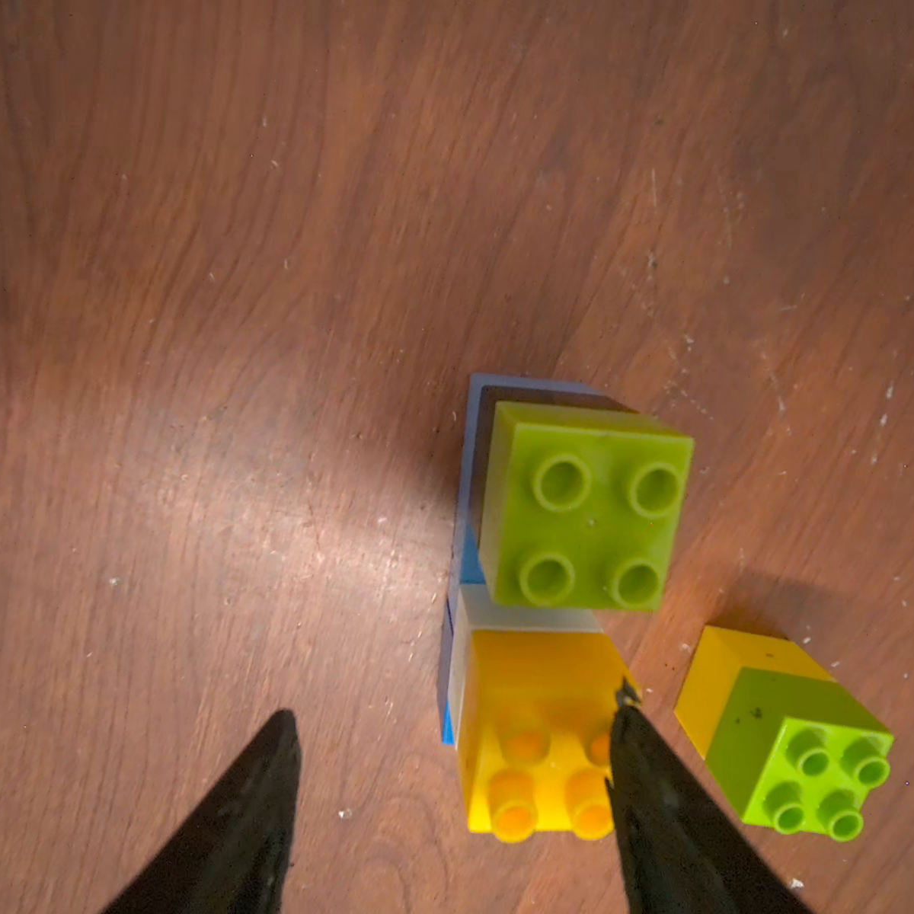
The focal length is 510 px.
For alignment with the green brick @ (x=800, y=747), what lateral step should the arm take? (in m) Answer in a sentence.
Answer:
The lateral shift required before the jaws line up with the green brick @ (x=800, y=747) is 0.082 m to the right.
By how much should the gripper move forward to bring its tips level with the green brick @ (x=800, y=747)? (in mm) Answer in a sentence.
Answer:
Along where the gripper points, the separation between its tips and the green brick @ (x=800, y=747) is 21 mm.
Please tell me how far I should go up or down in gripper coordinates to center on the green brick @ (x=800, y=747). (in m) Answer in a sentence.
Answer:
The up/down move of the end effector in its own frame that lines it up with the green brick @ (x=800, y=747) is 0.030 m down.
